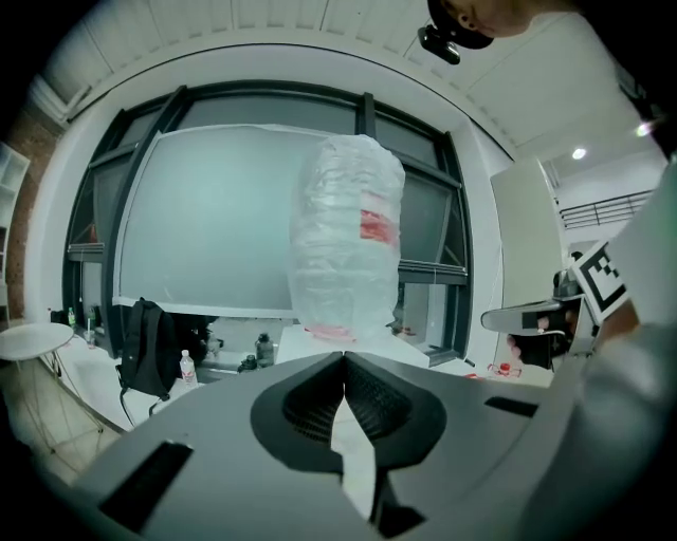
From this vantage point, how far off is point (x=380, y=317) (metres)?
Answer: approximately 0.298 m
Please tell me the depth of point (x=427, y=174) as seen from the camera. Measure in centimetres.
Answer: approximately 104.1 cm
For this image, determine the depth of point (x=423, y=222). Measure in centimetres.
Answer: approximately 118.7 cm
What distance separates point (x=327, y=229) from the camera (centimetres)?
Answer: approximately 26.9 cm
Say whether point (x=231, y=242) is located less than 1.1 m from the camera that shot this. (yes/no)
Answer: yes
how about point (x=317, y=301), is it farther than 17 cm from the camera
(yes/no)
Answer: yes
